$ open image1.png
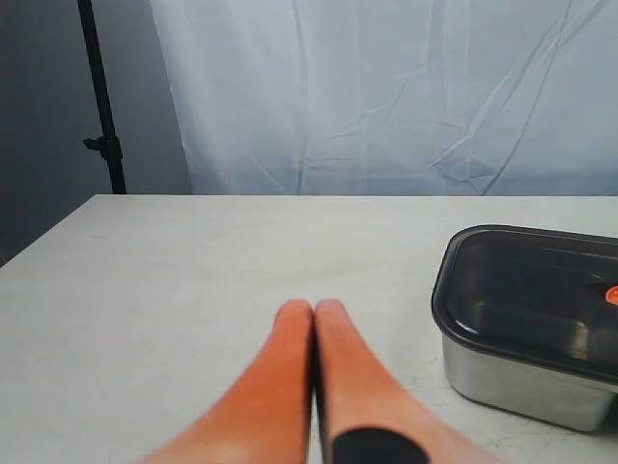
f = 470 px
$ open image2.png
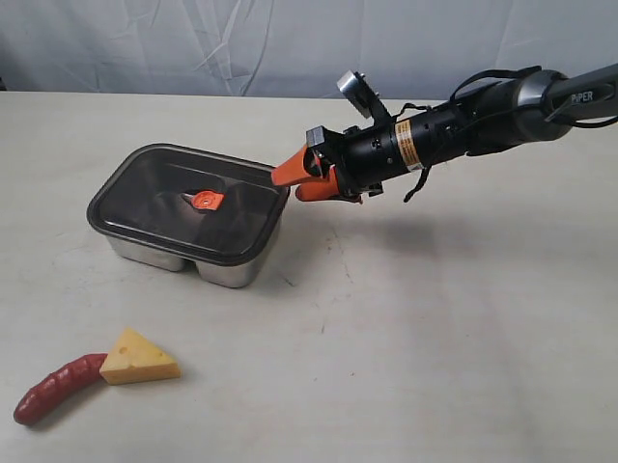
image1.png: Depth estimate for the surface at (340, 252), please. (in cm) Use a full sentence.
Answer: Along the camera's viewing axis, the surface at (340, 252) is 57.6 cm out.
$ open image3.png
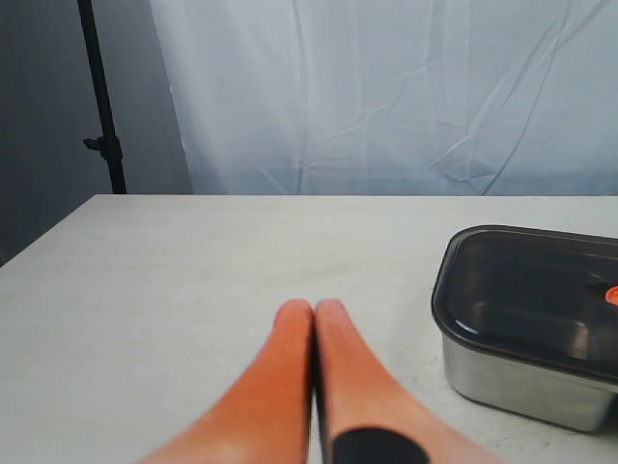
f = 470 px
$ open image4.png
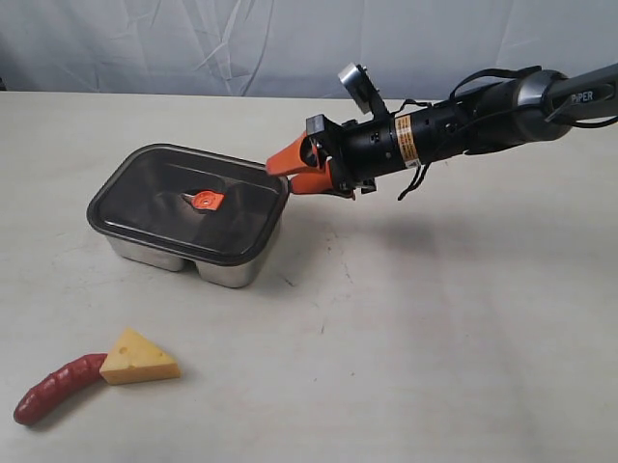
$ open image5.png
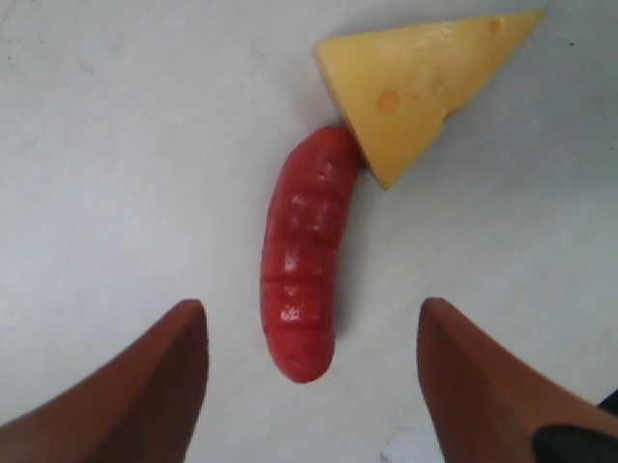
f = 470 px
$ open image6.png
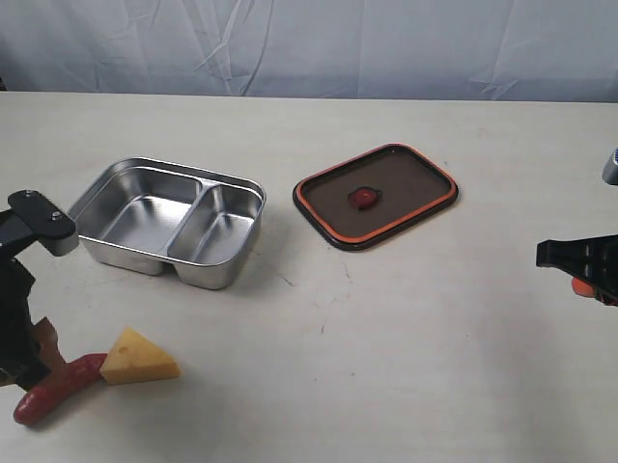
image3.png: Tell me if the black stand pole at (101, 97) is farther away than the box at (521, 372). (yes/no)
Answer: yes
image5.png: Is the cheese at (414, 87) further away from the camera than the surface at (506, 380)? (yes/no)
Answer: yes
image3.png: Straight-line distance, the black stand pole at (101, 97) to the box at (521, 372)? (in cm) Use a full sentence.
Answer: Between the black stand pole at (101, 97) and the box at (521, 372), the distance is 67.5 cm.
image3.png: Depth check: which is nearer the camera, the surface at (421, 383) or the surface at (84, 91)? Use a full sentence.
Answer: Looking at the surface at (421, 383) and the surface at (84, 91), the camera sits closer to the surface at (421, 383).
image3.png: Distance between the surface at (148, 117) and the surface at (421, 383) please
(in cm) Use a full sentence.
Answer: The vector from the surface at (148, 117) to the surface at (421, 383) has a length of 62.8 cm.
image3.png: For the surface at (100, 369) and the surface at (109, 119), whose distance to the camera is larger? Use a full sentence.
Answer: Depth comparison of the surface at (100, 369) and the surface at (109, 119): the farther is the surface at (109, 119).
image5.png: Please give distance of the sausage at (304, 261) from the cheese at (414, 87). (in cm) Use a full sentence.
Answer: A straight line from the sausage at (304, 261) to the cheese at (414, 87) would be 6.6 cm long.
